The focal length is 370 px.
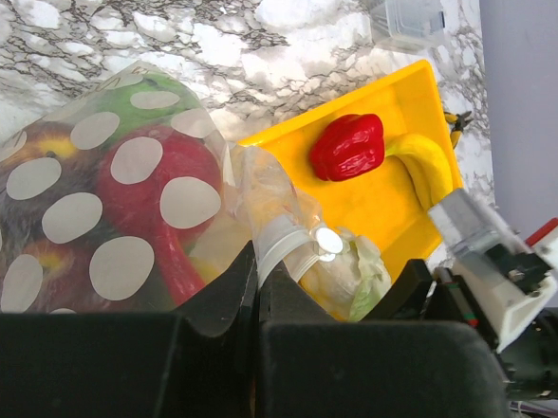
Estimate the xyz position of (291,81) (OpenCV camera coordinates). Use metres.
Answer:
(0.015, -0.154, 0.447)

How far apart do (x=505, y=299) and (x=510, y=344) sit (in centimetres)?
5.1

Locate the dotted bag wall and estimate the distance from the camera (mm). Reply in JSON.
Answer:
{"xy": [114, 205], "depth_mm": 179}

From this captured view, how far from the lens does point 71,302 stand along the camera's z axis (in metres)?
0.16

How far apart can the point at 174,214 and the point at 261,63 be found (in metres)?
0.30

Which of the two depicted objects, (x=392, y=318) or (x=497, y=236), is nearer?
(x=497, y=236)

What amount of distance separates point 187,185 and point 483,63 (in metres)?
0.83

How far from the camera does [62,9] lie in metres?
0.30

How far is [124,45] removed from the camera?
12.86 inches

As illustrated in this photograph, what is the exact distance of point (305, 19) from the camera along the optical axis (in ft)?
1.52

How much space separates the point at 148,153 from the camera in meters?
0.20

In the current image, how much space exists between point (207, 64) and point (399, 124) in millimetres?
330

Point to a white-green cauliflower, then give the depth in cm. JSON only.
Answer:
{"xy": [355, 275], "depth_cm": 37.6}

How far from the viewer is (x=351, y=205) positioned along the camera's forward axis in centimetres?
50.4

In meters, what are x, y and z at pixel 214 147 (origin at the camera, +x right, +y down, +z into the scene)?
(-0.035, -0.034, 0.203)

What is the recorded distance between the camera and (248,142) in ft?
1.08

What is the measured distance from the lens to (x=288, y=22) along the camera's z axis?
44.6 cm

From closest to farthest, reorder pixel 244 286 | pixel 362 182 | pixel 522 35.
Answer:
pixel 244 286 < pixel 362 182 < pixel 522 35

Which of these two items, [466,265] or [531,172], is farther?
[531,172]
